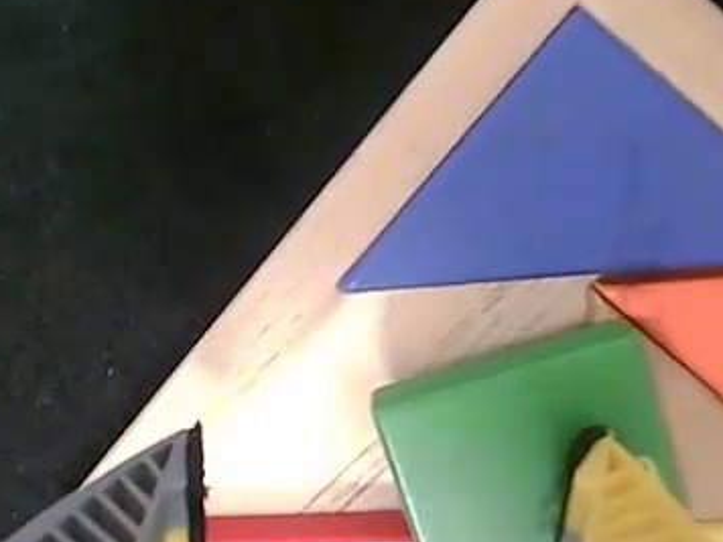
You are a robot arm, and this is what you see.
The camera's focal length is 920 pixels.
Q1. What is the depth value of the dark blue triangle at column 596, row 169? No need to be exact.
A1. Its depth is about 13 centimeters.

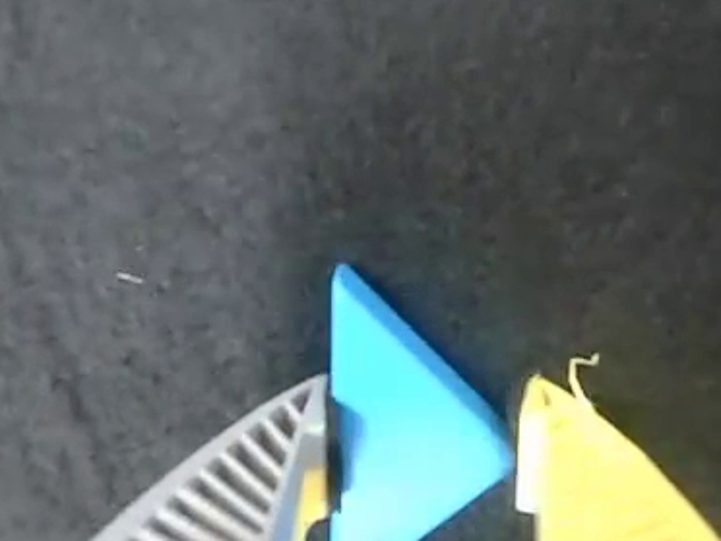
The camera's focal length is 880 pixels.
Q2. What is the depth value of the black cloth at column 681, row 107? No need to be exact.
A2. Its depth is about 10 centimeters.

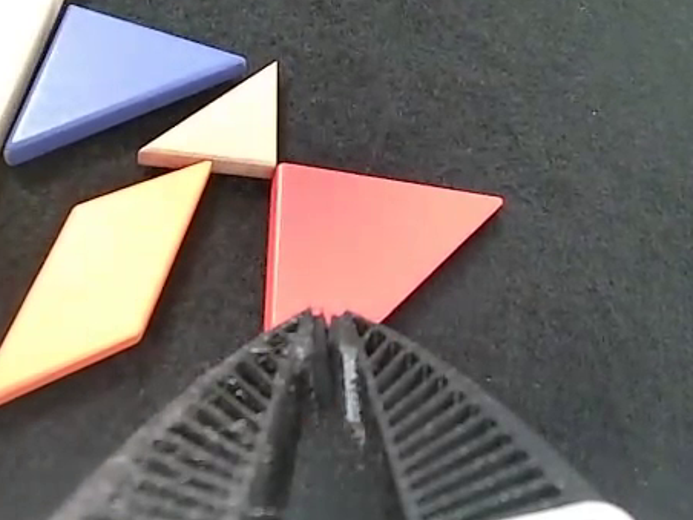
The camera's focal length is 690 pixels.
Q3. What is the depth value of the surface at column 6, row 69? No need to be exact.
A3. Its depth is about 17 centimeters.

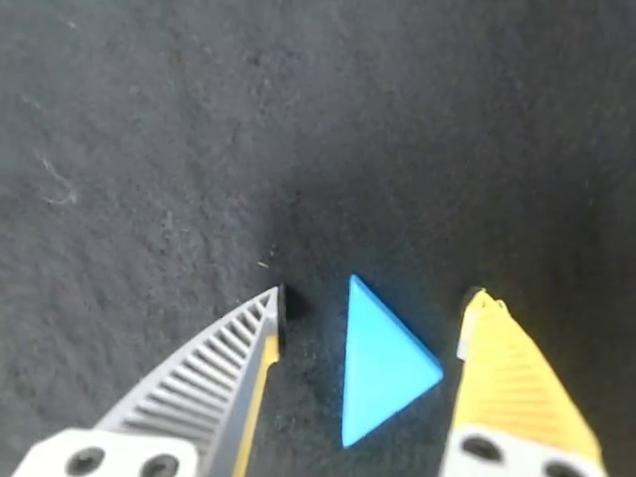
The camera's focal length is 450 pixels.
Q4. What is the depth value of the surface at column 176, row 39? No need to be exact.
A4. Its depth is about 9 centimeters.

